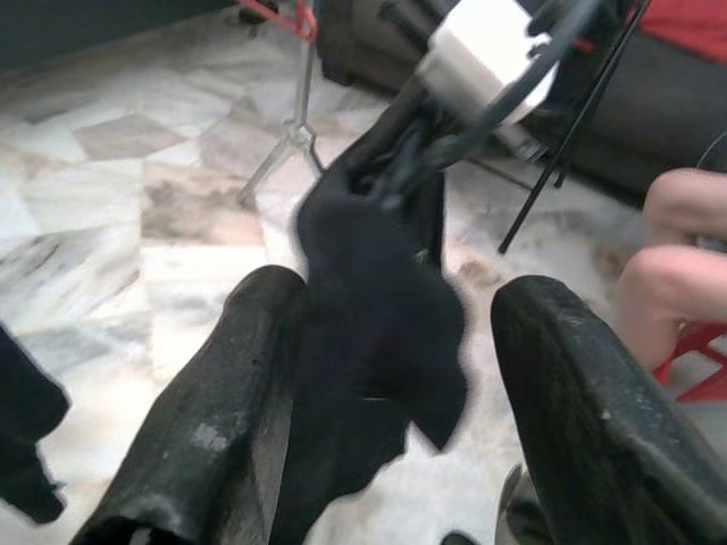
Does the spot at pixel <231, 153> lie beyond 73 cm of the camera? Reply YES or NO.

YES

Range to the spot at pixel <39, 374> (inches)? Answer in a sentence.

The depth of the spot at pixel <39, 374> is 17 in.

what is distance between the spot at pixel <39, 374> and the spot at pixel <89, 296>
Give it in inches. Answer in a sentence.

From the spot at pixel <39, 374> to the spot at pixel <89, 296> it is 26 in.

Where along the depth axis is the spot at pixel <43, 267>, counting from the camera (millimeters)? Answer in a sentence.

Looking through the camera, the spot at pixel <43, 267> is about 1066 mm away.

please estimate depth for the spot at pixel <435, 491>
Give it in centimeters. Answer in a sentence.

The camera sees the spot at pixel <435, 491> at a depth of 83 cm.

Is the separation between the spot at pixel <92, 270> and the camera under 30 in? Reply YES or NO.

NO

